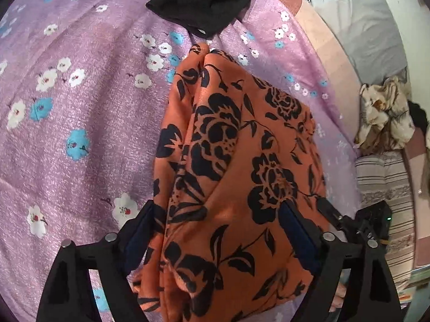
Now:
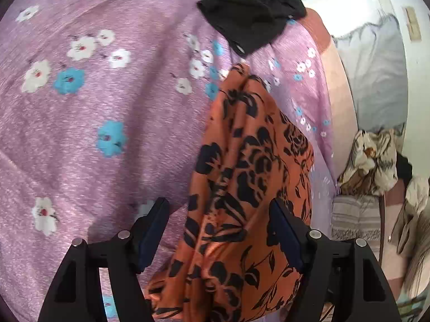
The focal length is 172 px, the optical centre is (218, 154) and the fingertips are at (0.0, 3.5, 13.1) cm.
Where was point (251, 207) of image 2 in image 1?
[210, 180]
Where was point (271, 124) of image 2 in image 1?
[238, 91]
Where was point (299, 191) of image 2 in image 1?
[299, 157]
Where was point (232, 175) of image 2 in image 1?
[188, 151]
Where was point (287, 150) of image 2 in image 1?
[272, 115]
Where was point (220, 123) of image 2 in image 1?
[176, 104]
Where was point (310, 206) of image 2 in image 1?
[321, 172]
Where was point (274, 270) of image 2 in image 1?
[277, 252]
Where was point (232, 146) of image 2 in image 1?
[190, 122]
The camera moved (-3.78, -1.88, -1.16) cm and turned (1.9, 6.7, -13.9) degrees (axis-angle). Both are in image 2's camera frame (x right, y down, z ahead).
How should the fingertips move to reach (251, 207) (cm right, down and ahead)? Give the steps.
Same point in image 1: (210, 180)
Lens distortion: small
With the camera's turn undone = (210, 180) rotated by (-1.9, -6.7, 13.9) degrees = (183, 181)
Parallax in x = 183 - 251 = -68 px
Pixels from centre = 183 - 218 = -35 px
Depth = (focal length * move right - pixels from centre * move ahead) / parallax = (172 * (-3.78) - (-35) * (-1.16)) / (-68) = (-650.16 - 40.6) / (-68) = -690.76 / (-68) = 10.2 cm
Right of the camera ≈ 2.1 cm
Down from the camera ≈ 3.3 cm
From the fingertips = (right, down, depth) - fingertips = (2.1, 3.3, 10.2) - (0.0, 3.5, 13.1) = (2.1, -0.2, -2.9) cm
Would the fingertips close on that exact spot? maybe
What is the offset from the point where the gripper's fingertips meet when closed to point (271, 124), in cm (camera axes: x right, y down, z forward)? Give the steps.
Same point in image 1: (238, 91)
Lens distortion: small
With the camera's turn undone = (238, 91) rotated by (-1.9, -6.7, 13.9) degrees = (231, 102)
Parallax in x = 231 - 271 = -40 px
Pixels from centre = 231 - 218 = 13 px
Depth = (focal length * move right - pixels from centre * move ahead) / parallax = (172 * (-3.78) - 13 * (-1.16)) / (-40) = (-650.16 - (-15.08)) / (-40) = -635.08 / (-40) = 15.9 cm
Right of the camera ≈ 5.2 cm
Down from the camera ≈ -2.9 cm
From the fingertips = (right, down, depth) - fingertips = (5.2, -2.9, 15.9) - (0.0, 3.5, 13.1) = (5.2, -6.4, 2.8) cm
Would the fingertips close on that exact spot? no
